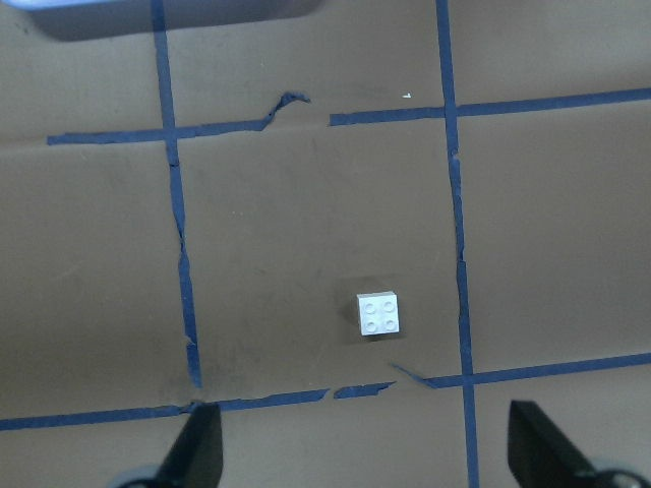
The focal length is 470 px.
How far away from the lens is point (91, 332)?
0.401 meters

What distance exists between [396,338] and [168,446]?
219 mm

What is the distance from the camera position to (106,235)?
1.304 feet

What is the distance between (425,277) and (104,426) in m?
0.306

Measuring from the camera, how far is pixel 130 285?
15.77 inches

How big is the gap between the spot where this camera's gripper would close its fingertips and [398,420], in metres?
0.280

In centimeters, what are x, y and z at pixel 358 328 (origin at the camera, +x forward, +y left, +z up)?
(41.1, -2.7, -7.4)

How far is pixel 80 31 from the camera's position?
38.8 centimetres

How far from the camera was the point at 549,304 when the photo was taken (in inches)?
16.43

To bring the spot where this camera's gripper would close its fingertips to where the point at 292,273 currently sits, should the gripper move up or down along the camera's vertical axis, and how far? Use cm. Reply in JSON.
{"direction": "up", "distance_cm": 3.2}

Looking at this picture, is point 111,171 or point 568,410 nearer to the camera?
point 111,171

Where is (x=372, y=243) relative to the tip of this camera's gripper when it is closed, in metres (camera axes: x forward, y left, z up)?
(0.247, -0.027, 0.058)

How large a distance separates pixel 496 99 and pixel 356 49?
0.417ft

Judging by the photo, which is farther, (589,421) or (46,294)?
(589,421)

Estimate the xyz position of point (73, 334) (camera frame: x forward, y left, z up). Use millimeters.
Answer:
(401, 216, -77)

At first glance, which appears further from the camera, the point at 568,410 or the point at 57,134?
the point at 568,410

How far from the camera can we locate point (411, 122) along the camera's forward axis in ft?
1.321

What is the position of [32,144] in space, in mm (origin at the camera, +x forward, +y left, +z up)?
(391, 245, 82)

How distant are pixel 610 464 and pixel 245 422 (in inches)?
13.13

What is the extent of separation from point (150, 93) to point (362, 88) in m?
0.177

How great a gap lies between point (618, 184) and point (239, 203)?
0.331 m

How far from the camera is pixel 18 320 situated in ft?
1.307

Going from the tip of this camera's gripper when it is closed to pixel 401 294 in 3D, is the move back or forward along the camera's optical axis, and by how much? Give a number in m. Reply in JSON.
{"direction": "forward", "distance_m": 0.251}

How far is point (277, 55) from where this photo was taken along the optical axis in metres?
0.396

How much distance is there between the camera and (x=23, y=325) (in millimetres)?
399
